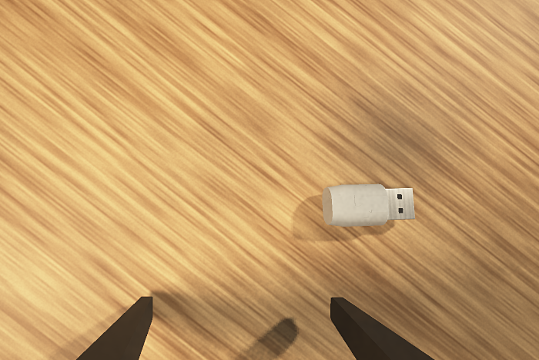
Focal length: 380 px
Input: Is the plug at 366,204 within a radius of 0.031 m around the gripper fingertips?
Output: No.
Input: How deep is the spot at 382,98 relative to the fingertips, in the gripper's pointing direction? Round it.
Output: About 0.03 m.
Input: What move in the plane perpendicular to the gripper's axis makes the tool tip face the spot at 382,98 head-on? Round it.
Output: Right: 0.06 m, up: 0.08 m.
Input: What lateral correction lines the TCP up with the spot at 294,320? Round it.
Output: Right: 0.02 m.
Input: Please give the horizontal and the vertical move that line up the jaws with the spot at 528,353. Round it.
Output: Right: 0.12 m, down: 0.02 m.
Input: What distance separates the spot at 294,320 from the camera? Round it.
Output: About 0.14 m.
